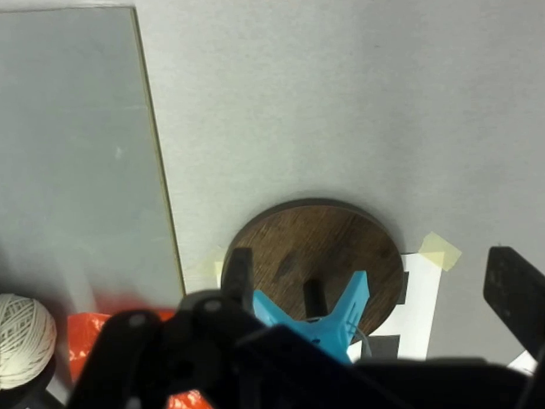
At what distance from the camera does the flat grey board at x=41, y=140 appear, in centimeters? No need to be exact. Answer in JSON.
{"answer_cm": 35}
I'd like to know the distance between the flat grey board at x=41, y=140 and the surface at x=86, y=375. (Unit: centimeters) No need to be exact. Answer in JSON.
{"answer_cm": 31}
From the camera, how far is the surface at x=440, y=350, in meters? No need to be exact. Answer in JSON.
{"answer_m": 0.47}
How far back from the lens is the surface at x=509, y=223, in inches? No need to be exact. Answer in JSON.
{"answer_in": 16}
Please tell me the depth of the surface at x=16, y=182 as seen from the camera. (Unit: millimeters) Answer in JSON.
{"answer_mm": 369}
